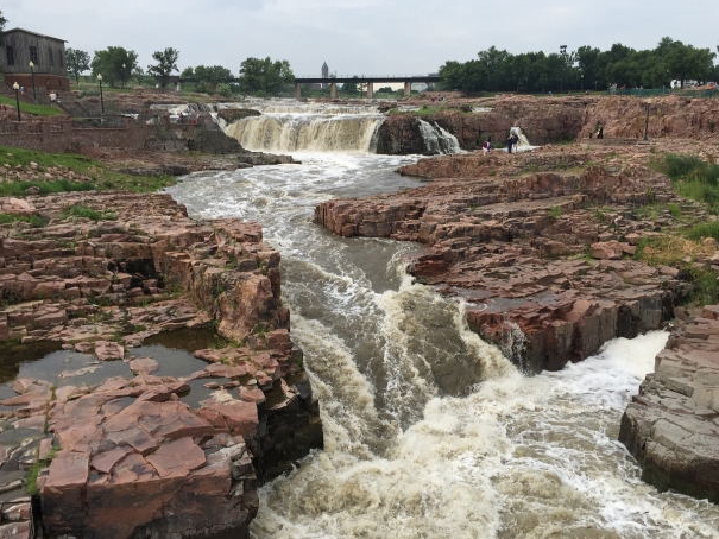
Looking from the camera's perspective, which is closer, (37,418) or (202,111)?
(37,418)

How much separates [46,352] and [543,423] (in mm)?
9025

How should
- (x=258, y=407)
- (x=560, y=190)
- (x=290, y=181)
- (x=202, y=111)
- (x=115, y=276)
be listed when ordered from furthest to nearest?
(x=202, y=111)
(x=290, y=181)
(x=560, y=190)
(x=115, y=276)
(x=258, y=407)

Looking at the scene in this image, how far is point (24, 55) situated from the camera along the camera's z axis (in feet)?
147

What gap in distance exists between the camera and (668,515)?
904cm

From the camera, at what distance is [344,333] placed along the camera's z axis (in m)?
13.7

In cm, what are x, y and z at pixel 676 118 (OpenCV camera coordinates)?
(1989, -950, 3919)

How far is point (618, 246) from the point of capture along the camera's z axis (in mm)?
17616

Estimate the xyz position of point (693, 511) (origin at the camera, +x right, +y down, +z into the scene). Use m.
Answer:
(4.93, 3.57, 9.17)

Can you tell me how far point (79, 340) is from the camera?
11.4m

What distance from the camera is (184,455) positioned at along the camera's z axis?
8100mm

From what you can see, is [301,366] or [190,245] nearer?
[301,366]

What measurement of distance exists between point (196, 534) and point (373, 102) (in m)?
57.3

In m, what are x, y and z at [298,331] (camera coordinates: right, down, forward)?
(-1.31, 1.34, 13.47)

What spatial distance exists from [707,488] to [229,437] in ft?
23.5

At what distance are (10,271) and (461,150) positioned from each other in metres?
33.5

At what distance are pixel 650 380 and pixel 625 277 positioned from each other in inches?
198

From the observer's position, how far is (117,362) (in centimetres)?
1062

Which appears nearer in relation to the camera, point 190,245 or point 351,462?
point 351,462

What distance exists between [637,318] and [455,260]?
186 inches

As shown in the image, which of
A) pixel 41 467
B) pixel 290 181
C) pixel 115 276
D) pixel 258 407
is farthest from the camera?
pixel 290 181

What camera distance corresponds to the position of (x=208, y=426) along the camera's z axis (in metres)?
8.63

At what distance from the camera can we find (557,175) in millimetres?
23739
